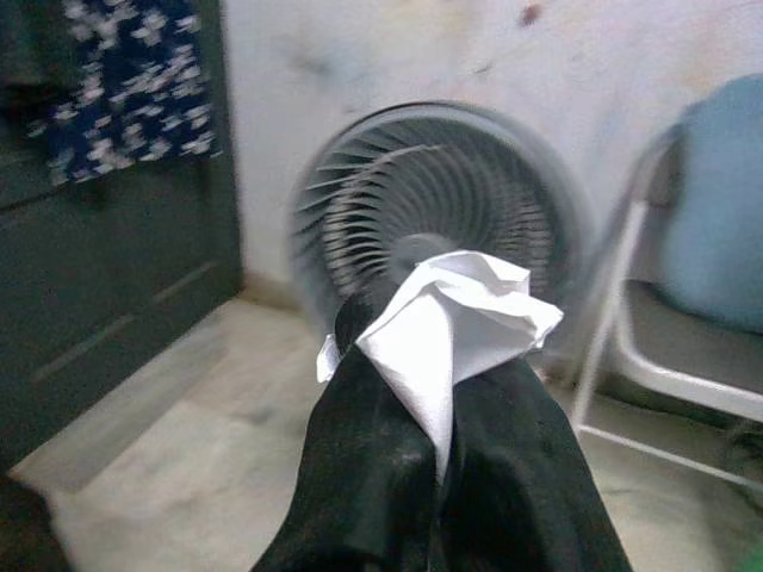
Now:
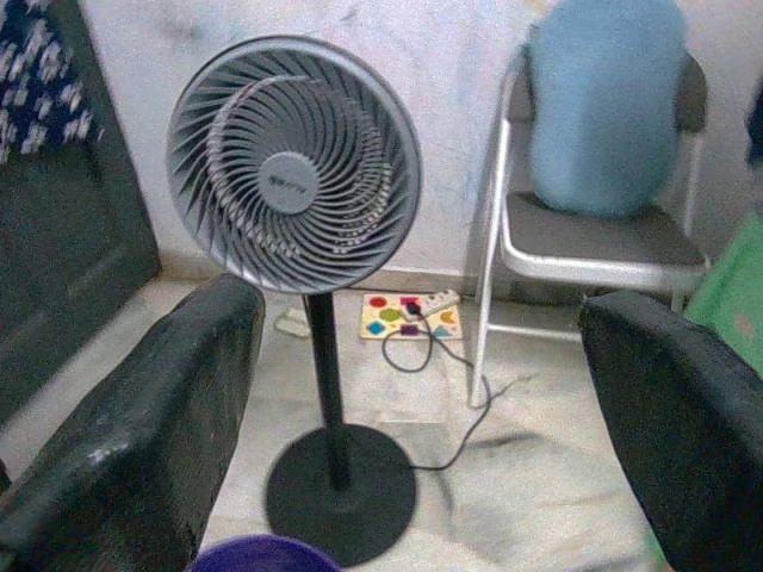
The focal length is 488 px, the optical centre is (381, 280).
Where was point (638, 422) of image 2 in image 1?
on the gripper
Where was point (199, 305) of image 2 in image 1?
on the gripper
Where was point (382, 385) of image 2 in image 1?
hidden
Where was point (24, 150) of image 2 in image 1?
[144, 158]
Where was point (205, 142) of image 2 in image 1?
[334, 205]
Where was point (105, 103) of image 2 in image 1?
[226, 122]
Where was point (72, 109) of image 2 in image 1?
[196, 126]
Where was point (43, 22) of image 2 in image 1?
[189, 46]
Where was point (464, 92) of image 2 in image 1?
[593, 163]
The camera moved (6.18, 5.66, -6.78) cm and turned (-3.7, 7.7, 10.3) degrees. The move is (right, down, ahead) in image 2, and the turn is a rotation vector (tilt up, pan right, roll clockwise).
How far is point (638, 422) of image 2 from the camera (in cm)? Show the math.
Match in image 1: it moves with the camera, so can't triangulate
Depth: about 8.2 cm
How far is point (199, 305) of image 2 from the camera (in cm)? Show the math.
Match in image 1: it moves with the camera, so can't triangulate
Depth: about 8.2 cm
